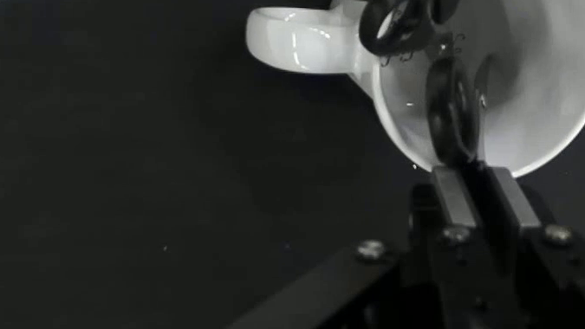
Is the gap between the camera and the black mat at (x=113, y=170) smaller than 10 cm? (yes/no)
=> no
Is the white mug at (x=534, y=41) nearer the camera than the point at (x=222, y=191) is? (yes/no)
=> yes
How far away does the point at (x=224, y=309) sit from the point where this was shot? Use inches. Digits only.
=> 12.9
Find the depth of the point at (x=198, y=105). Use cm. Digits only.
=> 29.2
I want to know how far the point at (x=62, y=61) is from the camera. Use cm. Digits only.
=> 27.9
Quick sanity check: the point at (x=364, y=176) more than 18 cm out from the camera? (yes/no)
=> yes
